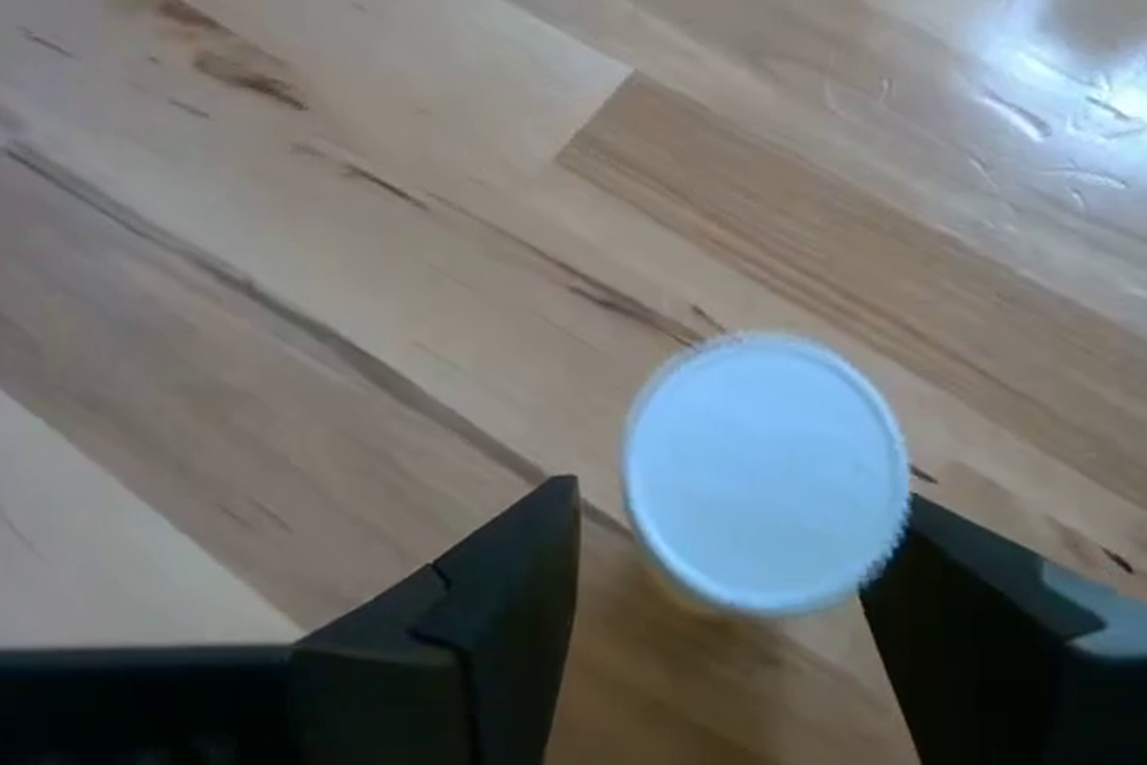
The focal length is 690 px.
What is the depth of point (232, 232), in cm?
14.2
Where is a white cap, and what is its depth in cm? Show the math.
Position in the image: (765, 464)
Edge pixels: (625, 474), (908, 474)
Apparent span = 908 - 625 = 283 px
True span: about 2.7 cm
Distance from the camera = focal length * true span / apparent span = 690 * 2.7 / 283 = 6.6 cm
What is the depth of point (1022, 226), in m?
0.148
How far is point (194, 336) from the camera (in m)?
0.134
